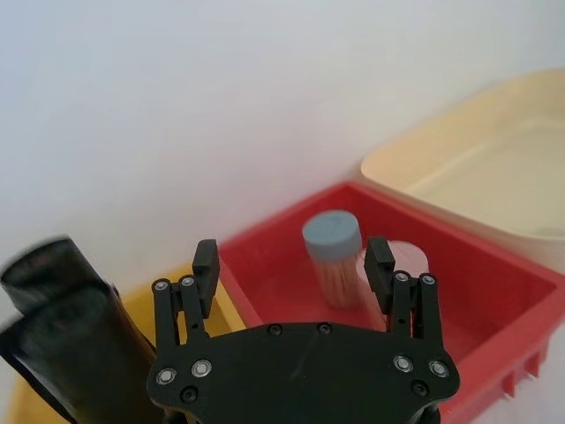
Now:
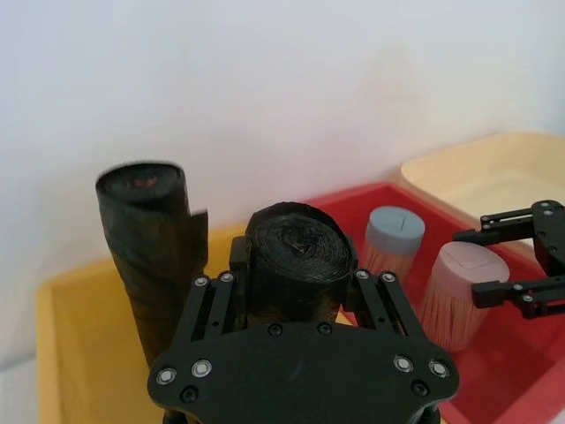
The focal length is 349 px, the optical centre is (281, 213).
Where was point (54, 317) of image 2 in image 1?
[20, 383]
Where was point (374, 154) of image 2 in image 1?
[323, 157]
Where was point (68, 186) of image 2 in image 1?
hidden
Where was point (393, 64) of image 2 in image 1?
[304, 69]
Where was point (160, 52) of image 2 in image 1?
[47, 146]
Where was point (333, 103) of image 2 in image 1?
[247, 128]
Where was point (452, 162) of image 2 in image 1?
[431, 136]
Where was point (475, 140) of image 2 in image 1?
[457, 105]
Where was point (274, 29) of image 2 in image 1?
[150, 88]
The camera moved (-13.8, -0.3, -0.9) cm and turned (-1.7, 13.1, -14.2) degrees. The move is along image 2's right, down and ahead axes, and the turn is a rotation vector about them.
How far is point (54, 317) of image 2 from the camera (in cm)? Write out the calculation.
In image 1: (20, 383)
Lens distortion: small
Without the rotation = (20, 383) rotated by (1.7, -13.1, 14.2) degrees = (-173, 315)
Shift in x = -173 - 54 = -227 px
Pixels from centre = -173 - 281 = -454 px
Depth = (focal length * move right - pixels from centre * move ahead) / shift = (349 * (-13.8) - (-454) * (-0.9)) / (-227) = (-4816.2 - 408.6) / (-227) = -5224.8 / (-227) = 23.0 cm
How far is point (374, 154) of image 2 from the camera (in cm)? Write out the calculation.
In image 1: (323, 157)
Lens distortion: small
Without the rotation = (323, 157) rotated by (1.7, -13.1, 14.2) degrees = (257, 149)
Shift in x = 257 - 374 = -117 px
Pixels from centre = 257 - 281 = -24 px
Depth = (focal length * move right - pixels from centre * move ahead) / shift = (349 * (-13.8) - (-24) * (-0.9)) / (-117) = (-4816.2 - 21.6) / (-117) = -4837.8 / (-117) = 41.3 cm
